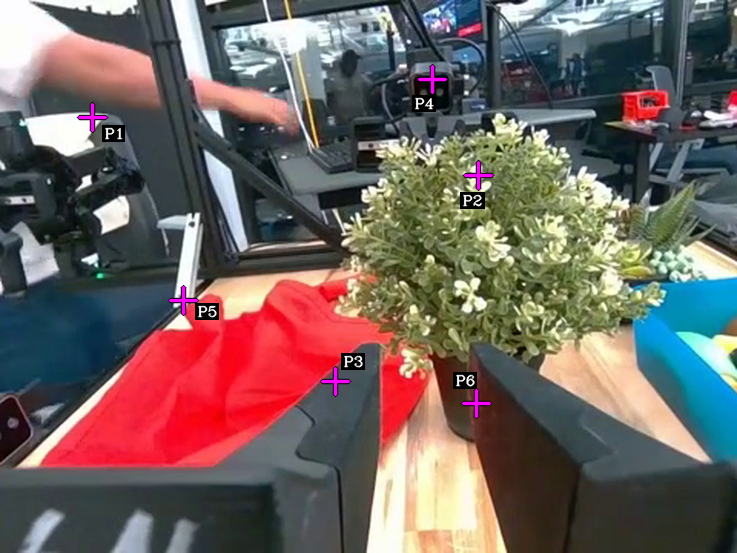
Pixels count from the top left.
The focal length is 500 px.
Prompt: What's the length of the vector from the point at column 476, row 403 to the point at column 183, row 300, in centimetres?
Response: 68.4 cm.

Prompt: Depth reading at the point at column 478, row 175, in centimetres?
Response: 27.4 cm.

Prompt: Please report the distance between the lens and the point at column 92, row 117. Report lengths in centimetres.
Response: 182.4 cm.

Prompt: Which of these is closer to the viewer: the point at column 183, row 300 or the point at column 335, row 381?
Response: The point at column 335, row 381.

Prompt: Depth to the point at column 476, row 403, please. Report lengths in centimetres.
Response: 9.5 cm.

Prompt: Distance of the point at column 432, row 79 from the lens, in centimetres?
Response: 55.3 cm.

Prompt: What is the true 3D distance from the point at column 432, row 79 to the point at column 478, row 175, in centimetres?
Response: 32.5 cm.

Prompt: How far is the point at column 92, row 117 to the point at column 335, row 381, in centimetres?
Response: 208.9 cm.

